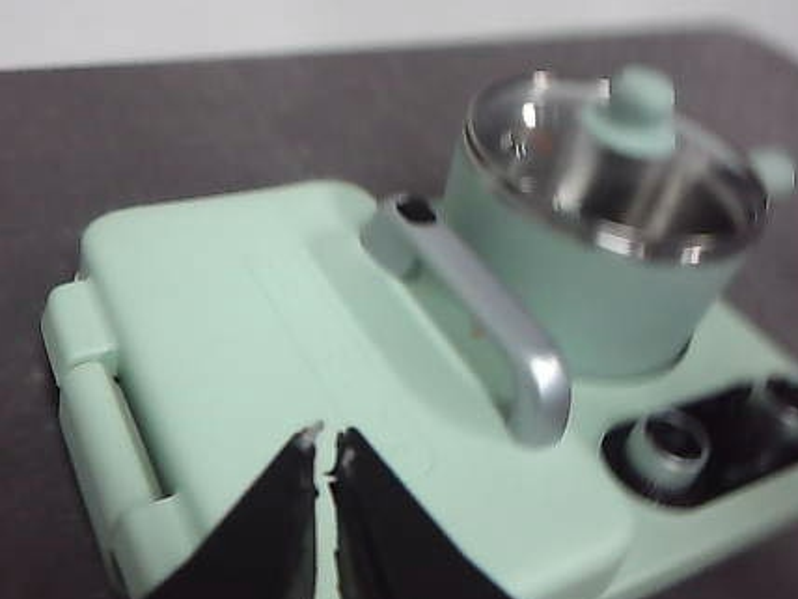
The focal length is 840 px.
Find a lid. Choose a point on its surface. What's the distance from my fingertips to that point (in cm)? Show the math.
Where the fingertips would meet: pixel (334, 458), depth ≈ 12.3 cm
Lid: pixel (597, 155), depth ≈ 43.4 cm
Forward = object depth - fingertip depth = 43.4 - 12.3 = 31.1 cm
Right of the fingertips ≈ 13.7 cm
Down from the fingertips ≈ -8.0 cm
Total distance = sqrt(forward^2 + right^2 + down^2) = sqrt(31.1^2 + 13.7^2 + (-8.0)^2) = 34.9 cm
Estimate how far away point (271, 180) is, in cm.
62.8
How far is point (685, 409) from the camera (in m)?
0.42
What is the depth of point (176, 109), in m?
0.69
